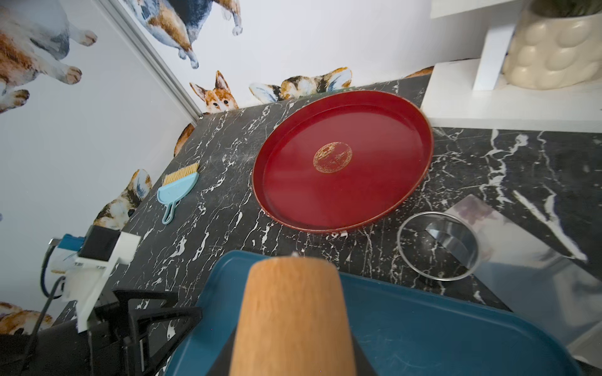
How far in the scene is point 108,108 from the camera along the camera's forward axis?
55.2 centimetres

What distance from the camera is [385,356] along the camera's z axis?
205 millimetres

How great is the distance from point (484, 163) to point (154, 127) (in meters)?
0.79

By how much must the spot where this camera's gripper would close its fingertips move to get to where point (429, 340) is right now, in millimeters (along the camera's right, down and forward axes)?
(130, 82, 105)

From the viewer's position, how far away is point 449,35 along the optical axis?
39.1 centimetres

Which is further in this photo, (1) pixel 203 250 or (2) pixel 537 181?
(1) pixel 203 250

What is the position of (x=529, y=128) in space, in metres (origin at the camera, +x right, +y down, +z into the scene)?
(0.318, -0.077, 0.281)

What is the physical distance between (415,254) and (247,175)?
0.33 meters

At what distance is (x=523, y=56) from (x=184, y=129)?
0.82 meters

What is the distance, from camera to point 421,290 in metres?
0.22

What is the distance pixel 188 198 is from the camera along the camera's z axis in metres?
0.49

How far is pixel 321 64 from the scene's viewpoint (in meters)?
0.51

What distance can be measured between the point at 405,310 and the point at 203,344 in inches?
10.10

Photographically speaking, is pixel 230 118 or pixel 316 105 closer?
pixel 316 105

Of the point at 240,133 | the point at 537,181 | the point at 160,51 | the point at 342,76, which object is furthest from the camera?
the point at 160,51

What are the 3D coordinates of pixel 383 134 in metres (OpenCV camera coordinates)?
(0.161, -0.091, 0.369)

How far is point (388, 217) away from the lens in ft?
0.94

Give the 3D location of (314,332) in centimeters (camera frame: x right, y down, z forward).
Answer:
(0.7, 4.0, 6.4)

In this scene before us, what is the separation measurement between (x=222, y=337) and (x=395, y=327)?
0.21m

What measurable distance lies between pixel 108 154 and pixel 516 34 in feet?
2.72

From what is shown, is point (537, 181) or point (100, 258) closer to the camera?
point (100, 258)

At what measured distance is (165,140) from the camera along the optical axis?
2.241 ft

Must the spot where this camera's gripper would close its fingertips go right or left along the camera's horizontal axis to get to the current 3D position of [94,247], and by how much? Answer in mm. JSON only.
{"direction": "left", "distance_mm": 208}

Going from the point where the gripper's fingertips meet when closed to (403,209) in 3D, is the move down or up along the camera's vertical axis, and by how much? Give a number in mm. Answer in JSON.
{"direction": "up", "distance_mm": 26}

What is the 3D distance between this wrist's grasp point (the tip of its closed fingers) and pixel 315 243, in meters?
0.21

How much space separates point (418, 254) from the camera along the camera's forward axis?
248mm

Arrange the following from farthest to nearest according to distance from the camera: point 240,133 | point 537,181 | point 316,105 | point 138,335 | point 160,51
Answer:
point 160,51
point 240,133
point 316,105
point 537,181
point 138,335
